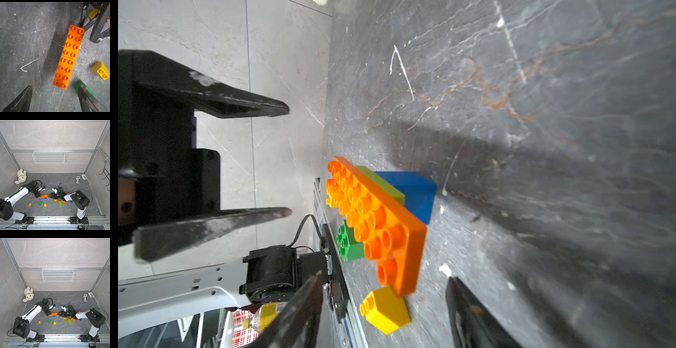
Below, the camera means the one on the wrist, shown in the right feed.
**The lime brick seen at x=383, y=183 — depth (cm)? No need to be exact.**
It's 13 centimeters away.

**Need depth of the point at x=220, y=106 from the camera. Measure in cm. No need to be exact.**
It's roughly 16 centimeters from the lens.

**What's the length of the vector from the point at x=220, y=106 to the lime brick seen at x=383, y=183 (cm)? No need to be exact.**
roughly 14 centimeters

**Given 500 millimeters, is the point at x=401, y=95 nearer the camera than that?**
yes

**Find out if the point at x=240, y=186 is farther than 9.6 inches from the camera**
yes

